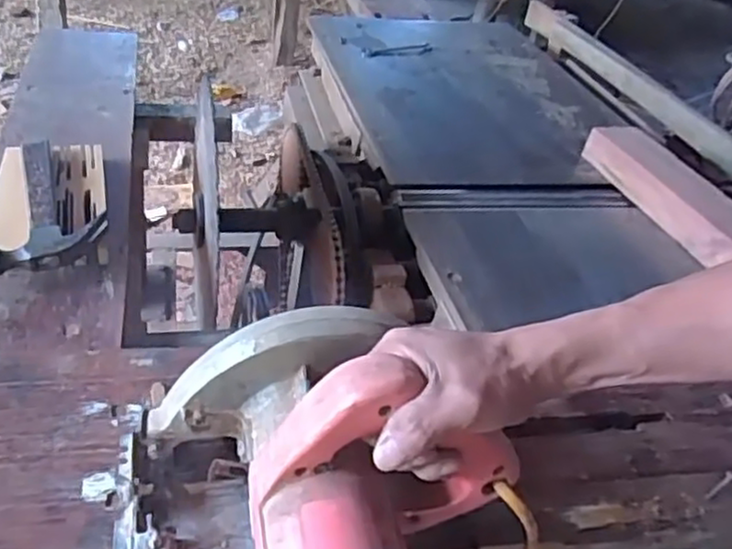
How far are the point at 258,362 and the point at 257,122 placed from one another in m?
2.308

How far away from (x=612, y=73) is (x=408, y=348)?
1.203 metres

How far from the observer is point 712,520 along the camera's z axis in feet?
1.933

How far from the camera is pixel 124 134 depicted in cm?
95.5

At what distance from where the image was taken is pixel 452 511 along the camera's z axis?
50.4 centimetres

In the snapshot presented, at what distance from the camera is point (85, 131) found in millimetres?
927

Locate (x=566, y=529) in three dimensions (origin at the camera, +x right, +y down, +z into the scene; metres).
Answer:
(0.141, 0.181, 0.560)

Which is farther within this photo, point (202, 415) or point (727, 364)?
point (202, 415)

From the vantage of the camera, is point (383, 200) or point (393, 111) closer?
point (383, 200)

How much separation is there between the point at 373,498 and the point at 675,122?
44.05 inches

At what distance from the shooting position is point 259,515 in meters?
0.452

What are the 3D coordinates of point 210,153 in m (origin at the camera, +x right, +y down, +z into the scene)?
(-0.189, -0.147, 0.801)

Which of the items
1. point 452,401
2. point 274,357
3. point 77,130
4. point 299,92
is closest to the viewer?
point 452,401

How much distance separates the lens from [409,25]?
154.0cm

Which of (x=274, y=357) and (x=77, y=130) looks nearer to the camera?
(x=274, y=357)

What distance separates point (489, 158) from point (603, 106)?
35.1cm

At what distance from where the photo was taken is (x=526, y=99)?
4.351 feet

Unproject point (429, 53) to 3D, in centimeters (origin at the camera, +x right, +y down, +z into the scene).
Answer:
(12.9, -46.6, 142.9)

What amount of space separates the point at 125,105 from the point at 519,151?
64.3 centimetres

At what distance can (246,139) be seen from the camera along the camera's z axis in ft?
8.402

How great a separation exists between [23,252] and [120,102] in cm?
43.7

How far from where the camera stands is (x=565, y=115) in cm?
129.2

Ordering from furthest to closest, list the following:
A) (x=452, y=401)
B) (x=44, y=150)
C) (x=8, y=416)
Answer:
(x=44, y=150) > (x=8, y=416) > (x=452, y=401)
